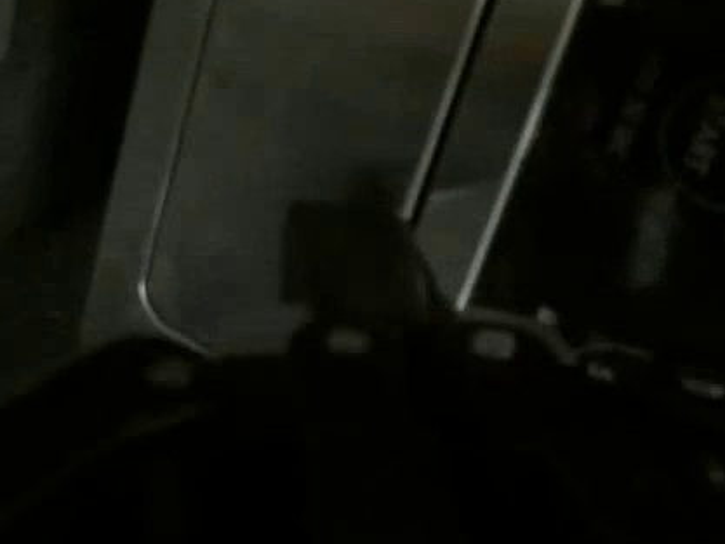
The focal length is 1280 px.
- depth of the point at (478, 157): 15.1 centimeters
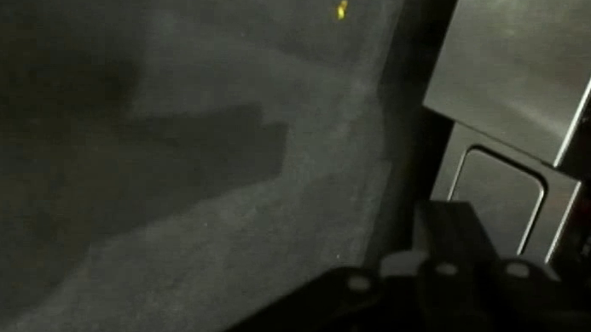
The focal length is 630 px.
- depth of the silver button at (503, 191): 21.7 centimeters
